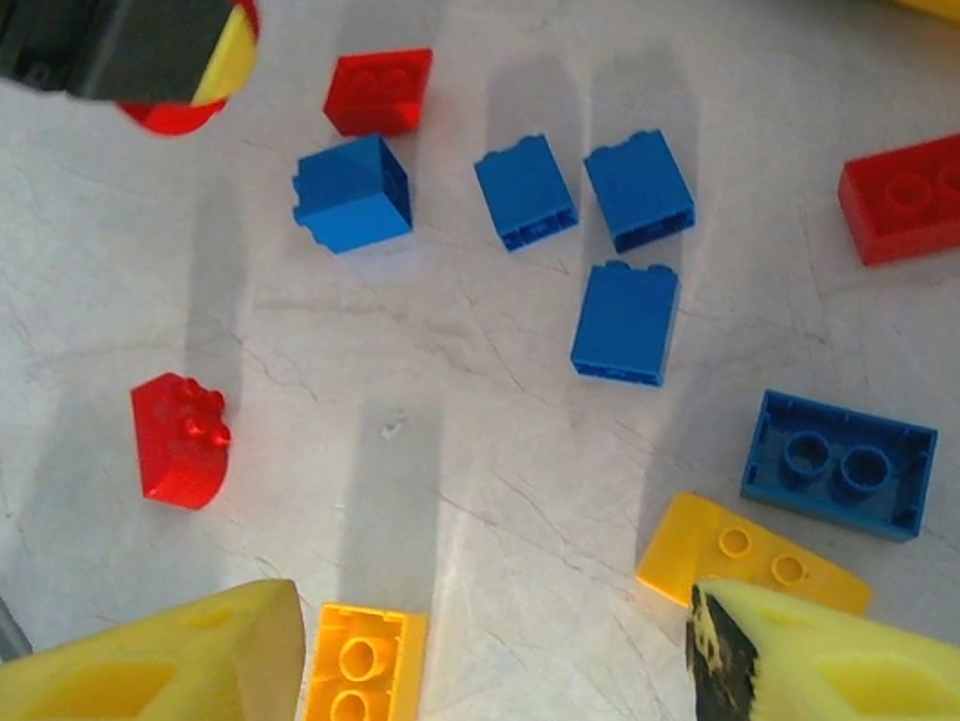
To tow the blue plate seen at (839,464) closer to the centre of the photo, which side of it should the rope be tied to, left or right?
left

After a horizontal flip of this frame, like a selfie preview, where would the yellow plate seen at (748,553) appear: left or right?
left

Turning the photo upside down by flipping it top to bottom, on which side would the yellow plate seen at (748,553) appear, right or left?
right

